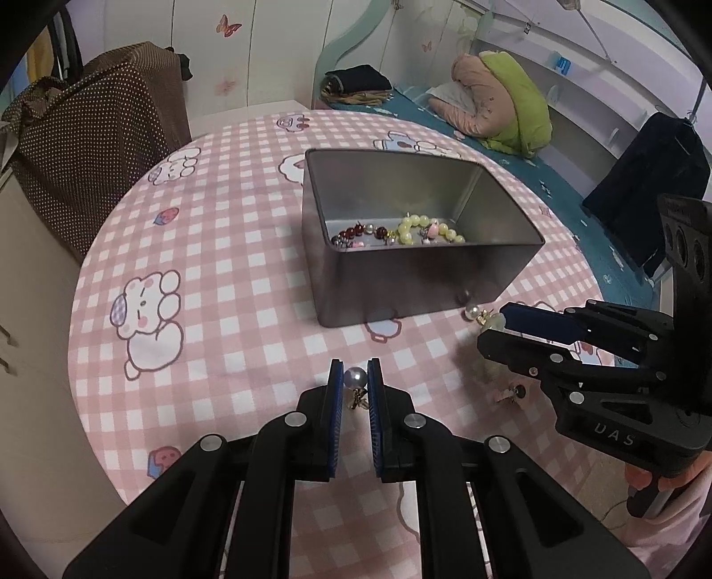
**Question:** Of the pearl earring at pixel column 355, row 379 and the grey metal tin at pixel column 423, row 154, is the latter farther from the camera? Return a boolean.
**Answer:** true

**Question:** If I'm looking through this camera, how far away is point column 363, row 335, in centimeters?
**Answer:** roughly 16.9 centimeters

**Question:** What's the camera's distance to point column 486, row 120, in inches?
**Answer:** roughly 42.2 inches

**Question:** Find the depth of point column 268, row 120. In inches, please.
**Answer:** roughly 12.9 inches

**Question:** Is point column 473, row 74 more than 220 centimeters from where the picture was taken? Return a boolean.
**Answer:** false

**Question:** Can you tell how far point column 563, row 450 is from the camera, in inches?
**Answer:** roughly 5.4 inches

